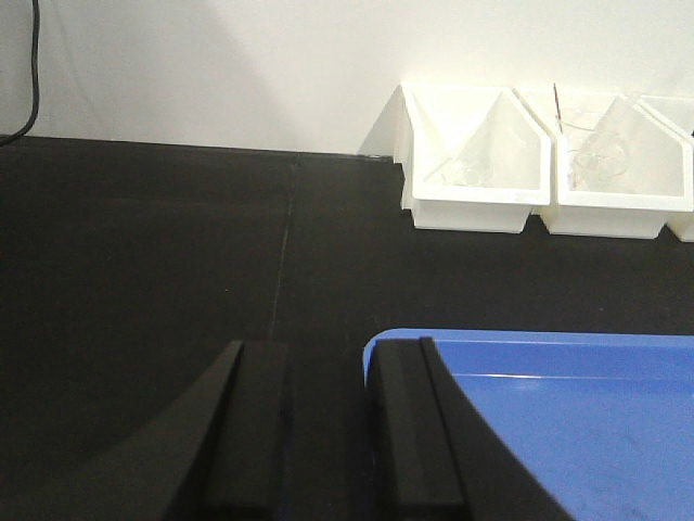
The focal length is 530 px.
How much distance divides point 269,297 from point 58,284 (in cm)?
20.0

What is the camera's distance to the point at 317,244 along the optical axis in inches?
23.39

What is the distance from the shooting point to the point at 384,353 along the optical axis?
0.353ft

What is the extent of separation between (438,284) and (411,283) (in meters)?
0.028

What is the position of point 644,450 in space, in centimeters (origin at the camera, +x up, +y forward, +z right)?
(-15.4, 38.7, 22.3)

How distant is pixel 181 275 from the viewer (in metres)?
0.534

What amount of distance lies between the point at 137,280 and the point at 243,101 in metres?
0.338

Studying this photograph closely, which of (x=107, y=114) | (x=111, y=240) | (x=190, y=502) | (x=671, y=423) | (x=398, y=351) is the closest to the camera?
(x=190, y=502)

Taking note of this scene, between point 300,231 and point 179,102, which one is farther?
point 179,102

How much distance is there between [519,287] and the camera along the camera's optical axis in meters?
0.549

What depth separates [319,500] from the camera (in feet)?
1.150

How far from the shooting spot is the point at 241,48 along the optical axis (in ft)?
2.362

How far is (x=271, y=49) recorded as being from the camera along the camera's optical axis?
2.367ft

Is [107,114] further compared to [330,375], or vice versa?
[107,114]

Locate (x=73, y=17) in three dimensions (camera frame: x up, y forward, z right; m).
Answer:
(0.281, 0.695, -0.335)

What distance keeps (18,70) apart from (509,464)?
83.5cm

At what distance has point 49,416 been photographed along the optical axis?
390 mm

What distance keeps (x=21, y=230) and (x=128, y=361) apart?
251 millimetres

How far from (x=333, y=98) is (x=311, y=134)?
62 millimetres

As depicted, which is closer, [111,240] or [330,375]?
[330,375]

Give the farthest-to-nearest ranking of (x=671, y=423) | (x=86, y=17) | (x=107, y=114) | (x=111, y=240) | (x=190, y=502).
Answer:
1. (x=107, y=114)
2. (x=86, y=17)
3. (x=111, y=240)
4. (x=671, y=423)
5. (x=190, y=502)

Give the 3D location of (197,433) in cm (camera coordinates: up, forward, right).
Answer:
(-2.9, 8.0, -2.0)

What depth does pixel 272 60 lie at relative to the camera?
2.393 ft
